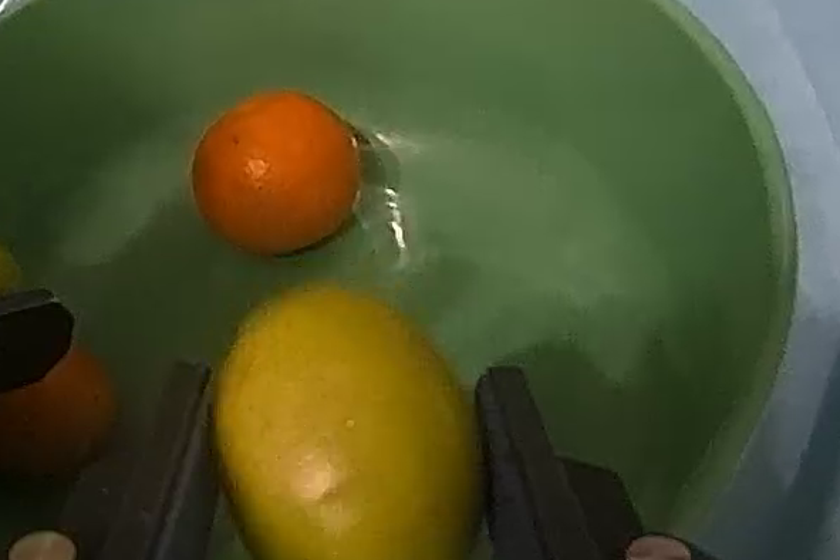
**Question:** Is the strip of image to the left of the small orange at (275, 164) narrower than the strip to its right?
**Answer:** yes

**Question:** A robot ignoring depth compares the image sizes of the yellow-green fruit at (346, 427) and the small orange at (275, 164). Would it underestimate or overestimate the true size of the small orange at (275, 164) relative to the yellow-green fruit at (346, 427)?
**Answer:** underestimate

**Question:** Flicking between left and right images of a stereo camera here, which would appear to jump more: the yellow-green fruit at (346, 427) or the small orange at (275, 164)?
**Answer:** the yellow-green fruit

